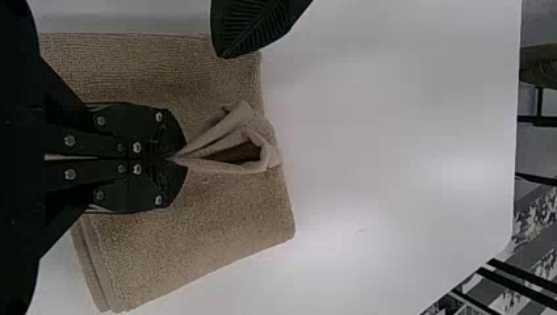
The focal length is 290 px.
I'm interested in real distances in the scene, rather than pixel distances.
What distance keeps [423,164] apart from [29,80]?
454 mm

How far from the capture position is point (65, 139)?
0.112m

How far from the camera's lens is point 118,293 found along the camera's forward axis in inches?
8.58

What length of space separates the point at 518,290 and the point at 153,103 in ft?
8.042

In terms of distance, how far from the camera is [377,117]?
1.221 feet

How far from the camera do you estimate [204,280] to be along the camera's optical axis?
0.292 metres

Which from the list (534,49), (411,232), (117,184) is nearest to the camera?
(117,184)

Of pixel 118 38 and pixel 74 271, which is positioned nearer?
pixel 118 38

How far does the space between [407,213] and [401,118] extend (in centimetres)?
14.6

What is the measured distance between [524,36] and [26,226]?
9.051 ft

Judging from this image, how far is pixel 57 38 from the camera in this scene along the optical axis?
0.196 m

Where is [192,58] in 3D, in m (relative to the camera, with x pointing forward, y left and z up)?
(0.236, 0.075, 0.081)

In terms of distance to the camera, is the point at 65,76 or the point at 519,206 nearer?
the point at 65,76

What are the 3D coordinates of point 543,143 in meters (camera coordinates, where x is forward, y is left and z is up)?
(2.561, -2.357, 0.114)

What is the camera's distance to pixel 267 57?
0.286m

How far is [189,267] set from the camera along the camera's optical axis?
244 mm

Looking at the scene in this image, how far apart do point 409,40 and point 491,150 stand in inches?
11.87

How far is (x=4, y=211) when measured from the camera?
8.5 cm

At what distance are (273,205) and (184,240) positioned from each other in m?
0.089

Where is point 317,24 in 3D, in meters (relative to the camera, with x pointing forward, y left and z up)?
(0.309, -0.037, 0.144)

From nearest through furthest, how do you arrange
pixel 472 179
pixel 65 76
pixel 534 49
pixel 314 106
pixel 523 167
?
pixel 65 76, pixel 314 106, pixel 472 179, pixel 534 49, pixel 523 167

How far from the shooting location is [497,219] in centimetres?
57.6

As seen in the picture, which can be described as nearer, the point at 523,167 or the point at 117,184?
the point at 117,184
